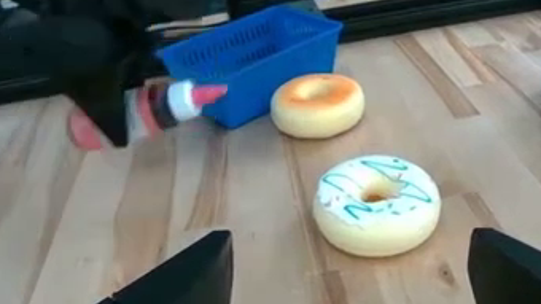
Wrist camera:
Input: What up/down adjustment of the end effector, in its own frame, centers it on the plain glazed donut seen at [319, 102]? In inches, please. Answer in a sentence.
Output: Move 1.7 inches down.
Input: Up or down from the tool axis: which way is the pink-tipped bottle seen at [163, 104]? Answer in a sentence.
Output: Go down.
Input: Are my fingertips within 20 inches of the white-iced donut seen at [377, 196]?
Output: yes
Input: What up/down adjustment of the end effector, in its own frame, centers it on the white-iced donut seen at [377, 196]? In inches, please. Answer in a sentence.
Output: The gripper should go 3.2 inches down.
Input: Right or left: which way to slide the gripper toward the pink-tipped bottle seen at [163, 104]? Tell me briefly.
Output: Going by the photo, left.
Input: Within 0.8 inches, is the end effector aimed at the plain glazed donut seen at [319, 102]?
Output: no
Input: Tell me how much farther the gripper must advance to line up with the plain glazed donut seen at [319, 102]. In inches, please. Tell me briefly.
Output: About 13.1 inches.
